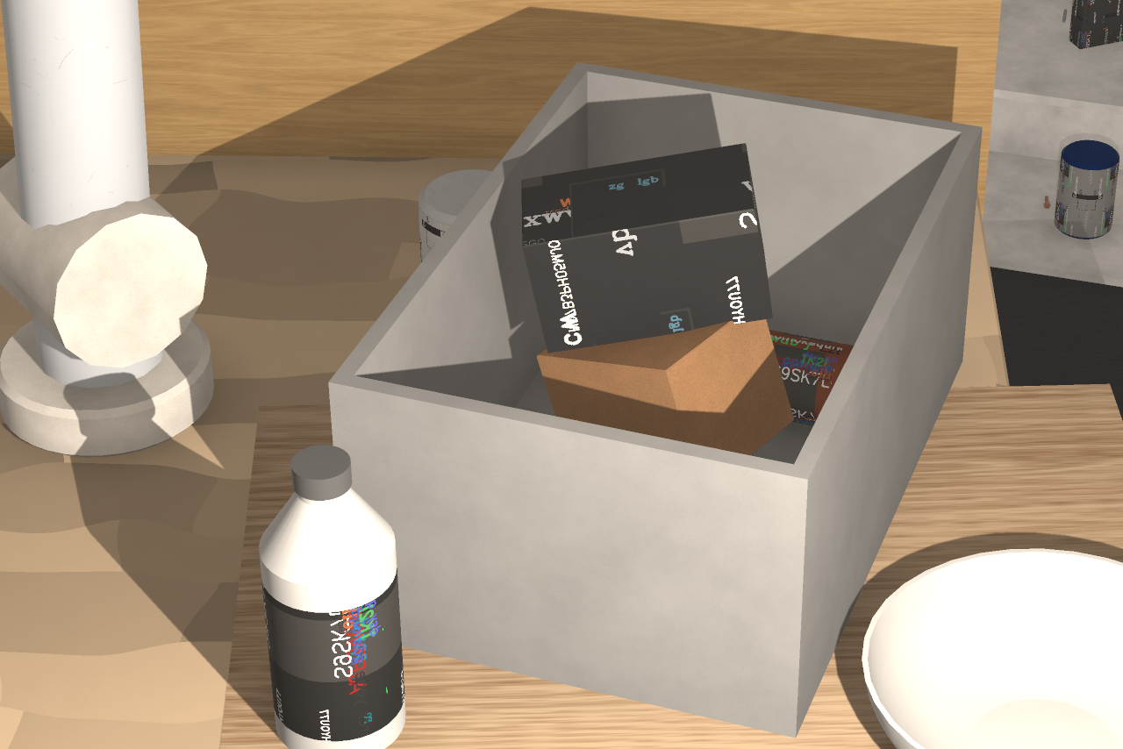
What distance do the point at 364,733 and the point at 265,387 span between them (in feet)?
1.18

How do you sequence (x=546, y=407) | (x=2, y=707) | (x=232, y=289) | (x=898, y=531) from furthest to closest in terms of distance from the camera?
(x=232, y=289) → (x=546, y=407) → (x=898, y=531) → (x=2, y=707)

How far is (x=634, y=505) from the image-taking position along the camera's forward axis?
138.7cm

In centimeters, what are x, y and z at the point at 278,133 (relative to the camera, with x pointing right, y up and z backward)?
(-20.4, 17.4, -195.0)

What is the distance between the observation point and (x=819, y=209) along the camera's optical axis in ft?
5.55

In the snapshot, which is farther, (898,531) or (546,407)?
(546,407)

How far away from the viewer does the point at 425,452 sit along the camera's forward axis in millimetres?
1417

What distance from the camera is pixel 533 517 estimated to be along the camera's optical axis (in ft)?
4.64

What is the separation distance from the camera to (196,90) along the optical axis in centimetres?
193.3

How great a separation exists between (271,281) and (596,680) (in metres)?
0.47

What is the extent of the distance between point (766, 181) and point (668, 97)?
0.265ft

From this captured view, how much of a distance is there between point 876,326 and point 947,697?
20.2 cm

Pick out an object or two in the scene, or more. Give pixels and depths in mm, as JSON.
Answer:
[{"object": "bottle", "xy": [332, 612], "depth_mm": 1366}]

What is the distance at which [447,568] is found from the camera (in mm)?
1457

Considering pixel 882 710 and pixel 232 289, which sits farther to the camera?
pixel 232 289

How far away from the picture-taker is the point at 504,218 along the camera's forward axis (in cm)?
160.1

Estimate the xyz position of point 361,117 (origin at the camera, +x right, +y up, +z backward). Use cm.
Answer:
(-14.3, 18.5, -193.9)

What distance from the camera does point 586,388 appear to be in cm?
156.2
